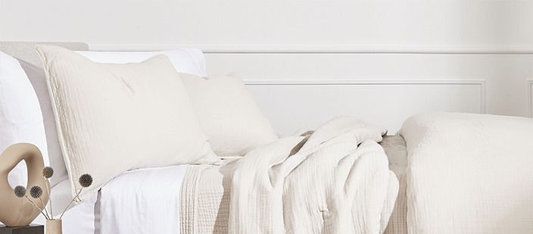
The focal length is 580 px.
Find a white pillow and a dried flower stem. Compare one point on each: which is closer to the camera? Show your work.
White pillow: at (121, 117), depth ~ 170.7 cm
Dried flower stem: at (49, 198), depth ~ 137.1 cm
Depths: 137.1 < 170.7
Answer: dried flower stem
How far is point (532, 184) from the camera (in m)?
1.586
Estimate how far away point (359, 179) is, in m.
1.608
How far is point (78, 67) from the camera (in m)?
1.711
